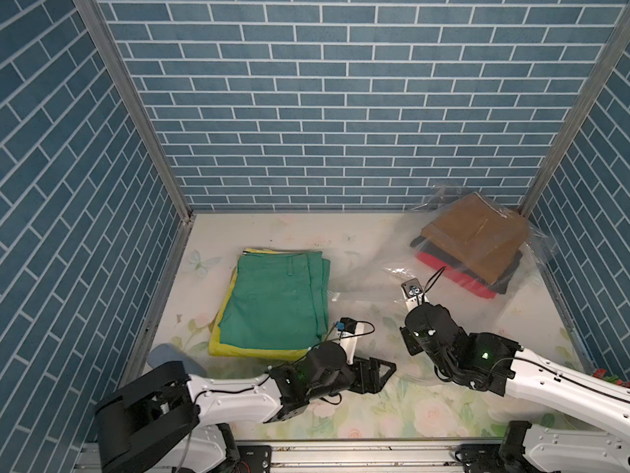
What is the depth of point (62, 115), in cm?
71.8
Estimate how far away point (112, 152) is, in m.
0.879
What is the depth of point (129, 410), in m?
0.454
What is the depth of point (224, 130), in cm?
102.7
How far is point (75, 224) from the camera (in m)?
0.748
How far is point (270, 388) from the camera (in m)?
0.612
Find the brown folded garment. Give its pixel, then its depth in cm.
(473, 230), 107.6 cm
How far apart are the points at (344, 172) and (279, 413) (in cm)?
75.5
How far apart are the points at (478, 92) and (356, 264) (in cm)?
58.1
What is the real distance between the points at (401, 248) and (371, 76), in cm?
51.4
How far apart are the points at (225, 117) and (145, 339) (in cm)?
65.3
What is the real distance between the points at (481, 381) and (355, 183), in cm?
78.9
